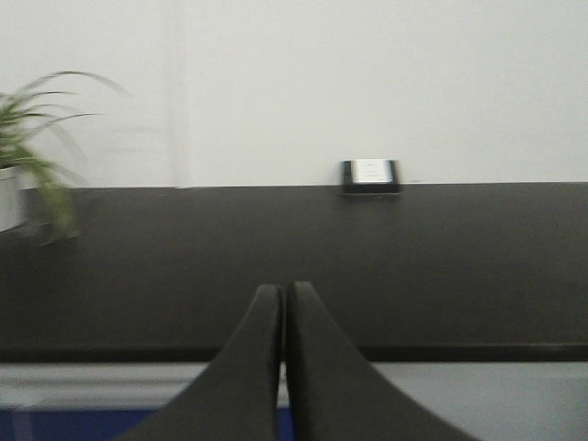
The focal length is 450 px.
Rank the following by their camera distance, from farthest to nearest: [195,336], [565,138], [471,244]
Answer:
[565,138]
[471,244]
[195,336]

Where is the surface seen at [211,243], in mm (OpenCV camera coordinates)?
(-127, 75, 775)

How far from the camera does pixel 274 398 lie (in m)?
0.07

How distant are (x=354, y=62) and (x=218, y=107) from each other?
14.69 inches

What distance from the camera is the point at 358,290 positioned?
62.9cm

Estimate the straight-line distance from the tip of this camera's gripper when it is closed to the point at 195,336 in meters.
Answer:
0.46

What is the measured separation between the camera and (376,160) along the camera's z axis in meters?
1.21

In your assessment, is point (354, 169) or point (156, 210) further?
point (354, 169)

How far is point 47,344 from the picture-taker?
0.53 meters

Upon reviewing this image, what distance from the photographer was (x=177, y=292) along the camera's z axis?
62.9 centimetres

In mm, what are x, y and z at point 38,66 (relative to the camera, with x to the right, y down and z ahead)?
(-647, -350, 1185)

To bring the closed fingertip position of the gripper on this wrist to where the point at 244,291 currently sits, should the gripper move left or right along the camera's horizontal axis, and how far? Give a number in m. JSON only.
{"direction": "left", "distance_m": 0.058}

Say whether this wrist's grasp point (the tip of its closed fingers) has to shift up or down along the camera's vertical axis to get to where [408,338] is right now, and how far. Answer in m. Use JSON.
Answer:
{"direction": "down", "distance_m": 0.130}

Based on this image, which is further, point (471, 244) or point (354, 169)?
point (354, 169)

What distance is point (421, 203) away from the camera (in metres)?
0.99

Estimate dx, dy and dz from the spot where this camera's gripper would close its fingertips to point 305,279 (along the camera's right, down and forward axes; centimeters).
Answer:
(2.9, 8.7, 54.6)

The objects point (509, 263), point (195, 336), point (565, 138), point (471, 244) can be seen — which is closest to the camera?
point (195, 336)

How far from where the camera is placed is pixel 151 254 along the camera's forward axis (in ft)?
2.46

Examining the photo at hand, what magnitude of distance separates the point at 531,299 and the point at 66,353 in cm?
59.2

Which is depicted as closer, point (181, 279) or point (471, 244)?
point (181, 279)

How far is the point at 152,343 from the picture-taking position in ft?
1.74

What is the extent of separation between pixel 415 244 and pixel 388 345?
0.29m

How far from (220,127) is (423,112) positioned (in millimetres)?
543

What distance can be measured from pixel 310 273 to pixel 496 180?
796 mm

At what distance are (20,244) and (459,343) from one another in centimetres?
73.4

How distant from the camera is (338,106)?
3.969 ft

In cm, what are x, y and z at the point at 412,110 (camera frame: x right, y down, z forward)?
(33.6, -23.9, 120.6)
